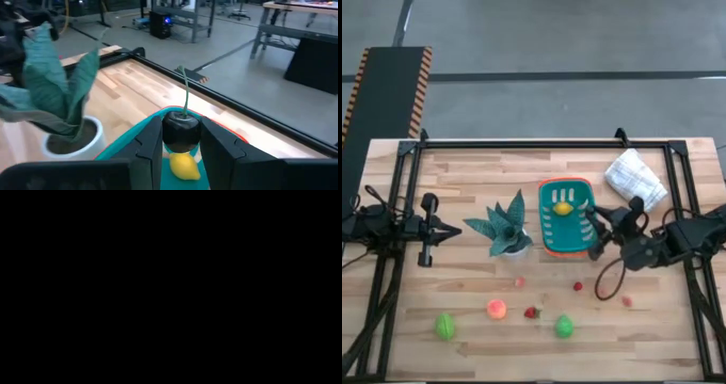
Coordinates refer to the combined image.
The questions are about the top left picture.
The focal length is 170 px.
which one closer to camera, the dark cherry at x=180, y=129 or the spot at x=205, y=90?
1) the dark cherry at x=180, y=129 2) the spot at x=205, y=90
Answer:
1
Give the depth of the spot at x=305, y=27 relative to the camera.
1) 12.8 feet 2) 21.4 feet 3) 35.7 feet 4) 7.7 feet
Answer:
4
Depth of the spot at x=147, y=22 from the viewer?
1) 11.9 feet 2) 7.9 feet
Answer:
1
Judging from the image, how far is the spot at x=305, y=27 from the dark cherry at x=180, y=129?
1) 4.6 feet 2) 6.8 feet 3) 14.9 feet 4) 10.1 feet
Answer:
4
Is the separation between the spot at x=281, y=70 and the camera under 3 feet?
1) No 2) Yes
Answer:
1
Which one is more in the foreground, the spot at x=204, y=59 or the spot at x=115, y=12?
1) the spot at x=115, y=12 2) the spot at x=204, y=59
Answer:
2
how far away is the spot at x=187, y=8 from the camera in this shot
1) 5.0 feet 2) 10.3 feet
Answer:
2
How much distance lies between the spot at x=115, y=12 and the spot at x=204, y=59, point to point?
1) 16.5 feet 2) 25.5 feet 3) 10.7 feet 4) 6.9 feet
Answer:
3
